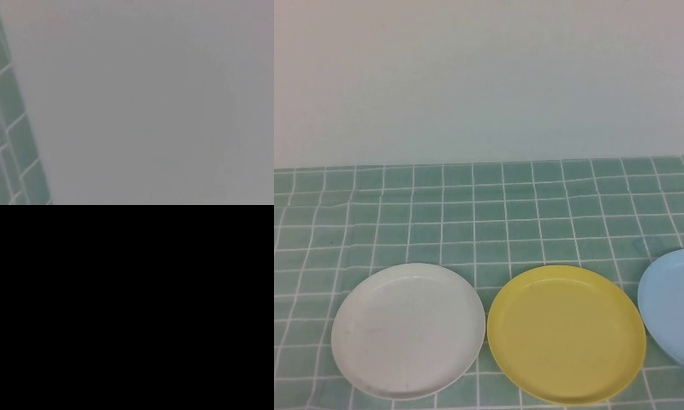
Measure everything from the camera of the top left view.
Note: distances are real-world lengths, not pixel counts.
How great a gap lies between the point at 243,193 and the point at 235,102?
8.6 centimetres

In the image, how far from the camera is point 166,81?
1.670 feet

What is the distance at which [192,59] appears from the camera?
49.8 centimetres

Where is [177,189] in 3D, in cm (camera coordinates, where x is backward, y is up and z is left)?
(-54.3, -7.7, -3.6)

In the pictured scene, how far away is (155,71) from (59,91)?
8.4 cm

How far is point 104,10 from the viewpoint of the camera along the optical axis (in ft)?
1.630

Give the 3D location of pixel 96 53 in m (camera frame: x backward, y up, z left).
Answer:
(-0.509, 0.040, 0.033)

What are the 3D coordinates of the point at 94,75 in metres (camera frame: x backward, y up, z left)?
(-0.516, 0.023, 0.035)

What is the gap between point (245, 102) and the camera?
1.661 ft

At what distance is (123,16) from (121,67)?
4.2 cm

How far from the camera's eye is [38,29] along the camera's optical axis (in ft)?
1.655

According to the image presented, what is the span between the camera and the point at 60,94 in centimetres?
52.4

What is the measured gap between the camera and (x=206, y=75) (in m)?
0.501

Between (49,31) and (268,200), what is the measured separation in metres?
0.237

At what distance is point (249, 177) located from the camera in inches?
20.90

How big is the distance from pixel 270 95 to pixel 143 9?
12.3cm

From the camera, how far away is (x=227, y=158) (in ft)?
1.728

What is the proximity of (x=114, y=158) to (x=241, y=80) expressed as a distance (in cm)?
13.1
